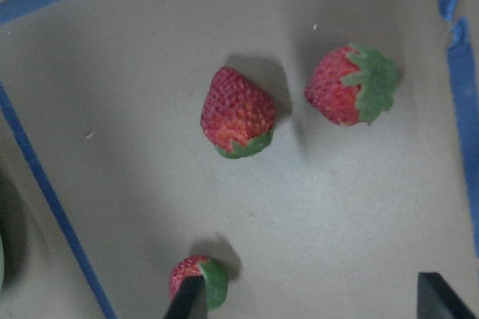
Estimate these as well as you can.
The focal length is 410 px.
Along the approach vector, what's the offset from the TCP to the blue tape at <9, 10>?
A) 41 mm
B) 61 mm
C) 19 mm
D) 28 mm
B
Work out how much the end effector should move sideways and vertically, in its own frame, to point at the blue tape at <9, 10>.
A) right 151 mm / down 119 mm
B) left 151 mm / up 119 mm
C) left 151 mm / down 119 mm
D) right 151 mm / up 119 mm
B
